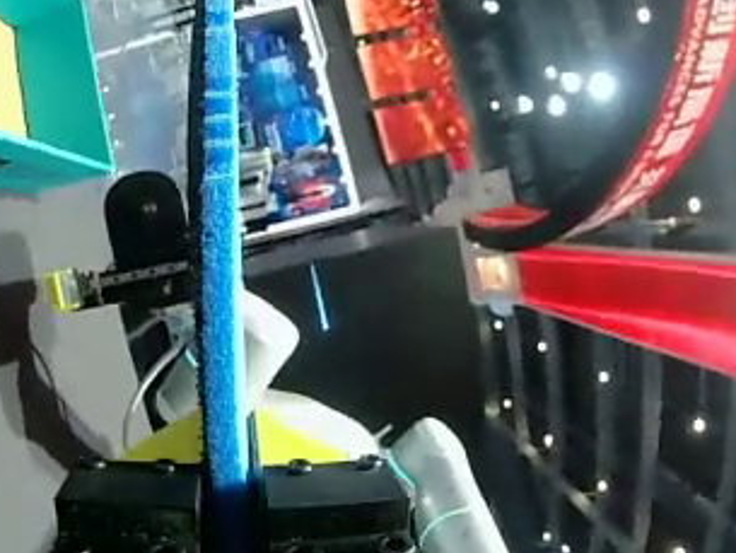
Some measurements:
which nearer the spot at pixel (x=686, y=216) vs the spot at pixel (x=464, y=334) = the spot at pixel (x=464, y=334)
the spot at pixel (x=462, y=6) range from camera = 22.1 feet
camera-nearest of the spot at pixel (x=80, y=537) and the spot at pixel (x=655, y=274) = the spot at pixel (x=80, y=537)
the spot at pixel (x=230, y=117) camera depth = 0.3 feet
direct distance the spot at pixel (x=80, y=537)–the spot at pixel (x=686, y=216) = 18.9 feet
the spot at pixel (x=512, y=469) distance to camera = 24.4 feet
